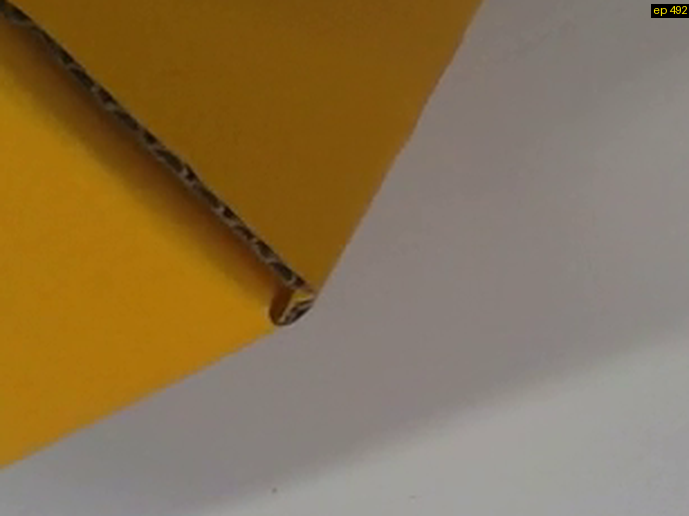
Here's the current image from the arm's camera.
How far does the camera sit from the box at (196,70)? roughly 3.7 inches
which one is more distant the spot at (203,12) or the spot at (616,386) the spot at (616,386)
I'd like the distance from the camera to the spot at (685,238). roughly 7.0 inches
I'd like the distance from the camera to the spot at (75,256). roughly 3.5 inches
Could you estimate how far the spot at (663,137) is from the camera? roughly 6.6 inches
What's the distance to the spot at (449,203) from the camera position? roughly 7.7 inches
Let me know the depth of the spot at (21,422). roughly 4.3 inches
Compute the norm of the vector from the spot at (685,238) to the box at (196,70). roughly 4.8 inches
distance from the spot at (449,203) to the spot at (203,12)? roughly 4.2 inches
